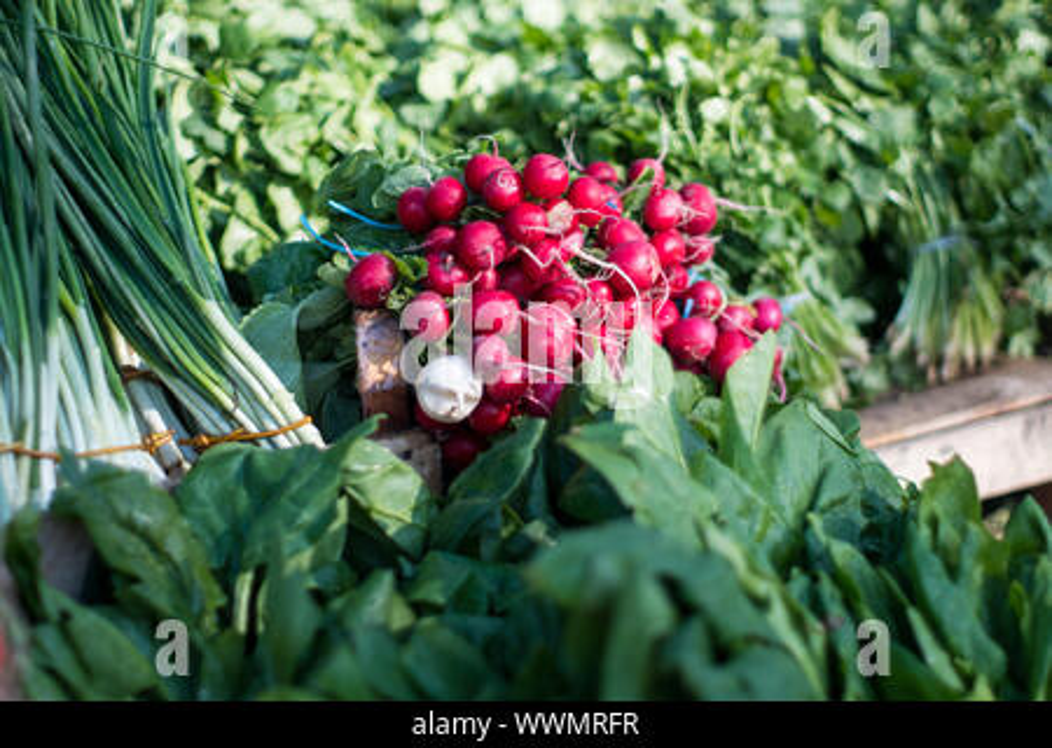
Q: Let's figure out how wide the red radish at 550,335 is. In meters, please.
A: 0.030 m
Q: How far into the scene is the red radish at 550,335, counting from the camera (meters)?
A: 0.623 m
